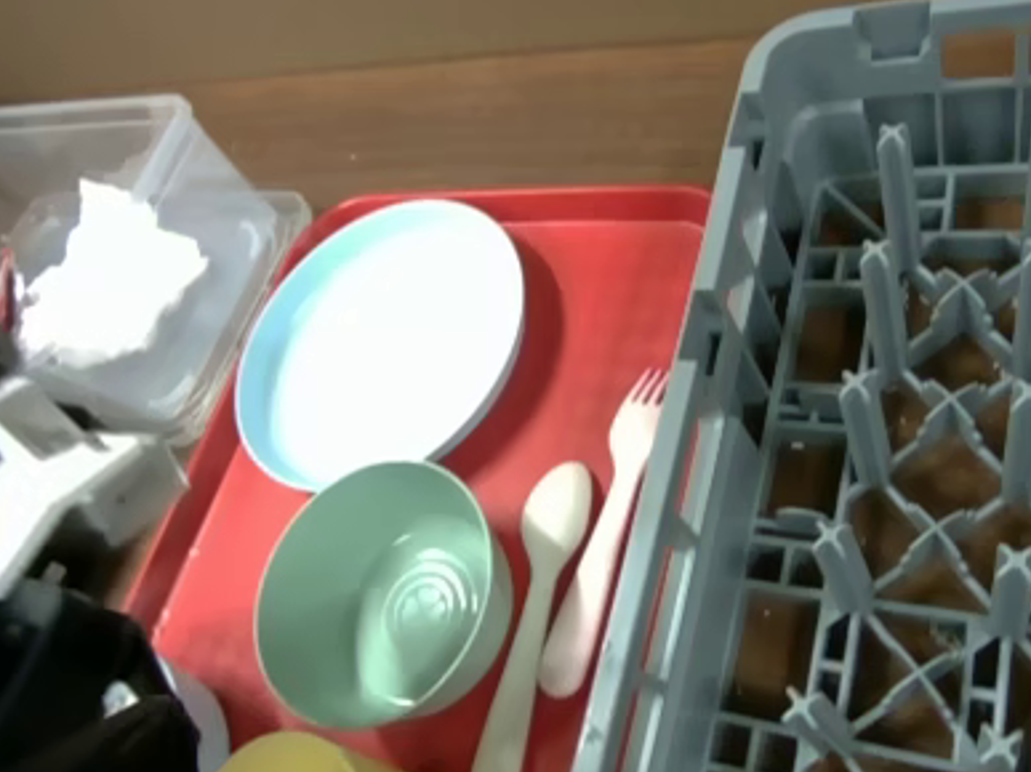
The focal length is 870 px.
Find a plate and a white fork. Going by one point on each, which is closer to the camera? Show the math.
Plate: at (382, 350), depth ≈ 49.2 cm
White fork: at (571, 645), depth ≈ 36.9 cm
Compare the depths: 36.9 < 49.2
Answer: white fork
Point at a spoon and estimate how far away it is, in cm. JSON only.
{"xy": [558, 504], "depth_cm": 39.9}
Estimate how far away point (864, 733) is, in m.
0.311
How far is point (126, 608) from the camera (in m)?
0.461
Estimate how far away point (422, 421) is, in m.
0.458
